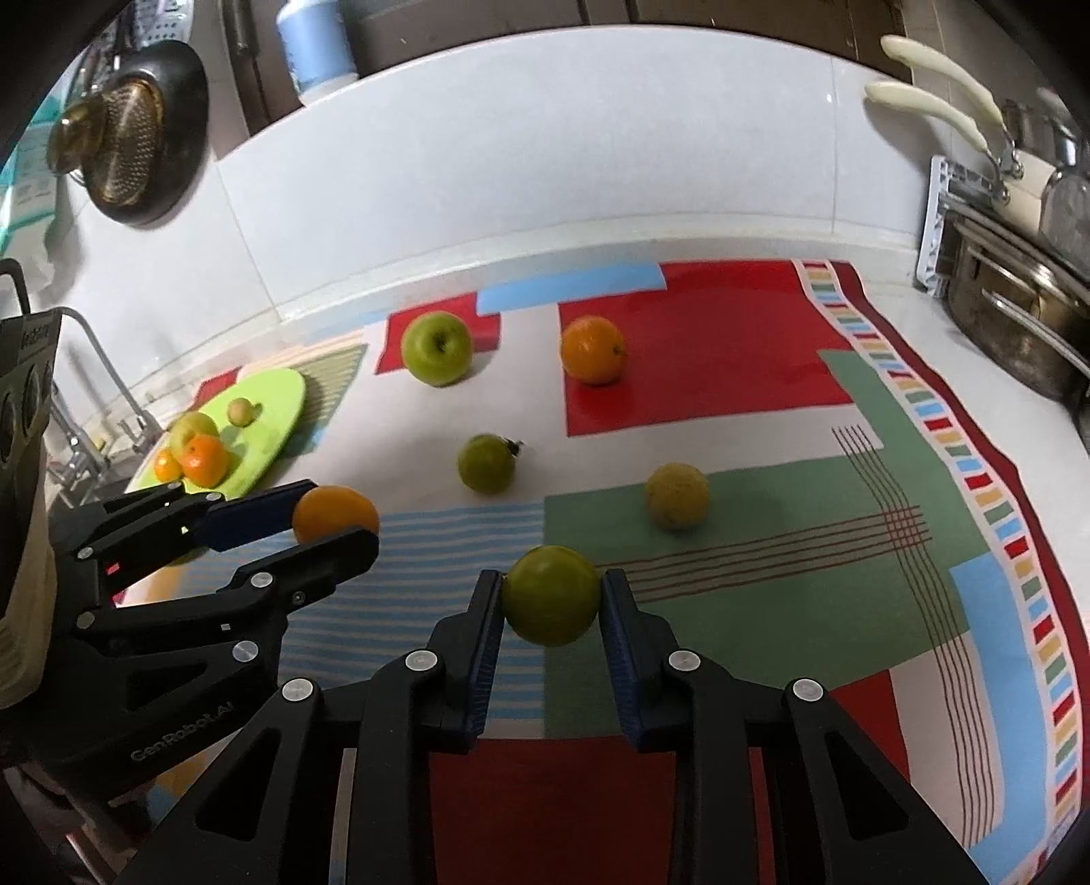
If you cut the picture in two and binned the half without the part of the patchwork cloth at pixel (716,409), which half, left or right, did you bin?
left
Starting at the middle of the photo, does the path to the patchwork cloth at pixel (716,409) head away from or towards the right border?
towards
